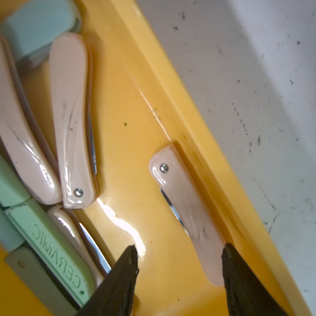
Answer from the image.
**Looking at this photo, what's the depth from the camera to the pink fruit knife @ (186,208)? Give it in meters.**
about 0.115 m

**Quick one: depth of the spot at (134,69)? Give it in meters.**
about 0.112 m

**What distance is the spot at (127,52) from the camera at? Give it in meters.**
about 0.111 m

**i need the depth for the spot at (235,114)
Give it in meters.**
about 0.112 m

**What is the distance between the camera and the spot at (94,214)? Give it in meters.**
about 0.134 m

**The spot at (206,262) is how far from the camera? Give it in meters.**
about 0.120 m

